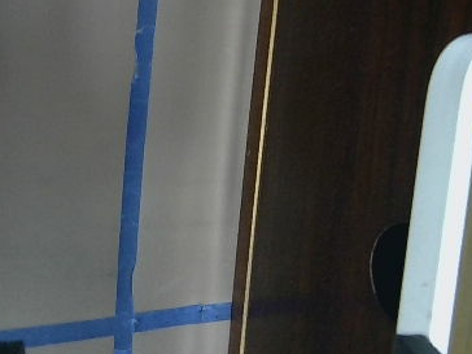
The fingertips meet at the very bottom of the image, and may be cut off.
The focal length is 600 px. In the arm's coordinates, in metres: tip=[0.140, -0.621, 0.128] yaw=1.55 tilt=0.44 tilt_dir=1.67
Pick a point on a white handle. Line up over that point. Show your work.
White handle: pixel (446, 212)
Where the gripper would land: (62, 241)
Offset right in the picture ≈ 0.064 m
Offset up in the picture ≈ 0.034 m
Picture right, in the arm's axes = (cos(yaw), sin(yaw)) = (cos(1.55), sin(1.55)) = (0.021, 1.000)
Picture up, in the arm's axes = (-sin(yaw), cos(yaw)) = (-1.000, 0.021)
Move = offset right · picture right + offset up · picture up = 0.064 · (0.021, 1.000) + 0.034 · (-1.000, 0.021) = (-0.033, 0.065) m
Goal = tip + move = (0.140, -0.621) + (-0.033, 0.065) = (0.107, -0.556) m
Length of the move = √((-0.033)² + 0.065²) = 0.073 m
Lined up before moving (within 0.02 m)? 0.073 ≥ 0.02, so no
